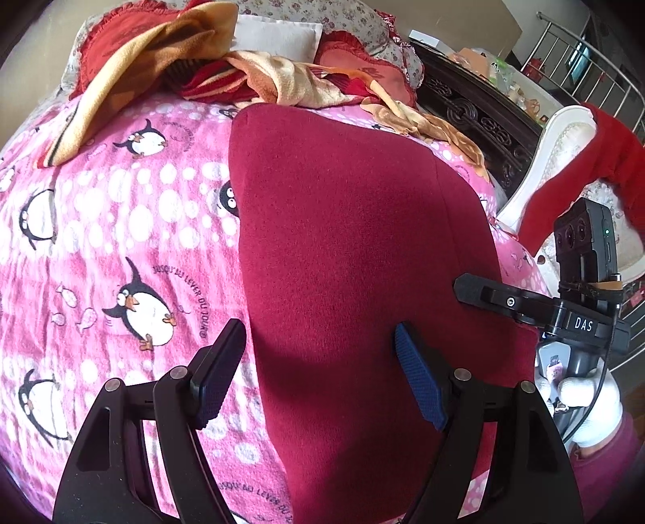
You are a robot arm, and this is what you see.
- measured depth of point column 358, row 181: 0.138 metres
- measured depth of point column 450, row 241: 0.151 metres
- measured depth of the pink penguin blanket at pixel column 121, row 242: 0.128 metres
- measured depth of point column 219, row 398: 0.076 metres
- measured depth of point column 109, row 211: 0.124 metres
- measured depth of point column 349, row 460: 0.084 metres
- point column 343, row 448 depth: 0.087 metres
- measured depth of point column 180, row 325: 0.133 metres
